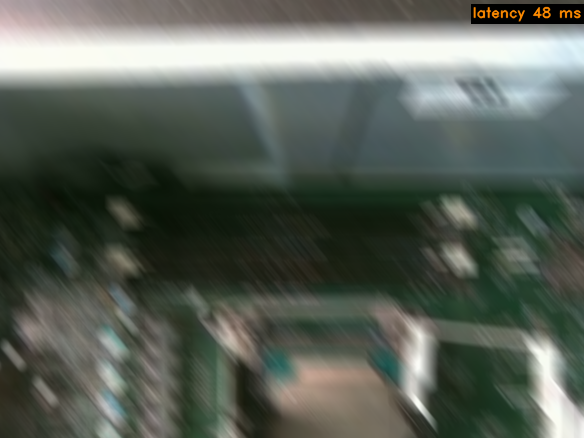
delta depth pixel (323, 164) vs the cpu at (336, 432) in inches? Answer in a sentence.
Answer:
The distance from the camera to pixel (323, 164) minus the distance to the cpu at (336, 432) comes out to 1.1 in.
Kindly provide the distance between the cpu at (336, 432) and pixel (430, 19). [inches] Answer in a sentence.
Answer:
The real-world distance between the cpu at (336, 432) and pixel (430, 19) is approximately 5.0 in.
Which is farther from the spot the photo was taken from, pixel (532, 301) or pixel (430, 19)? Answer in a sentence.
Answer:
Between pixel (430, 19) and pixel (532, 301), the one that lies farther from the camera is pixel (532, 301).
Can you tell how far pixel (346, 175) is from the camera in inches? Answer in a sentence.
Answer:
From the viewpoint of this photo, pixel (346, 175) is 7.4 in away.
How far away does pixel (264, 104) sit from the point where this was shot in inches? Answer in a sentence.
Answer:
The camera is separated from pixel (264, 104) by 4.3 in.
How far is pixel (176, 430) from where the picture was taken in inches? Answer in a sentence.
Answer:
Along the camera's viewing axis, pixel (176, 430) is 7.6 in out.
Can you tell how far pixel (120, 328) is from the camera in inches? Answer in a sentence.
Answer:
The picture puts pixel (120, 328) at a depth of 8.0 in.
